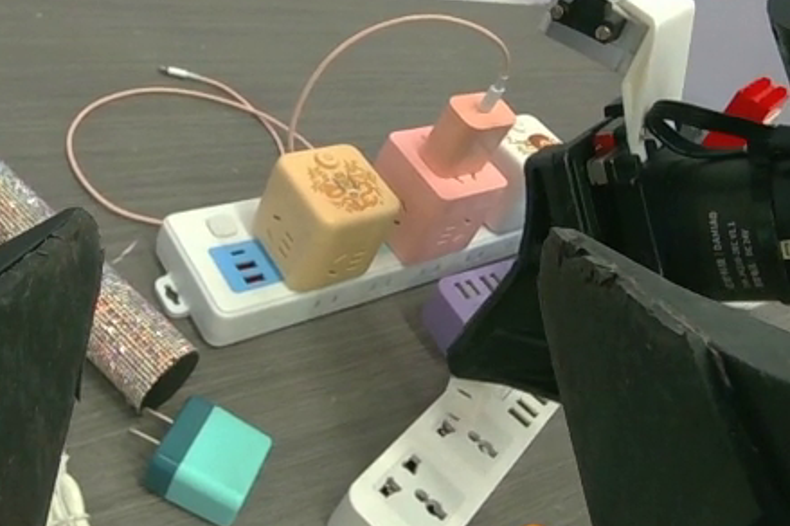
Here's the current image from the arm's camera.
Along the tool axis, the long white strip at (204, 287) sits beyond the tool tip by 12.8 cm.
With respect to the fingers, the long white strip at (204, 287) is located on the left.
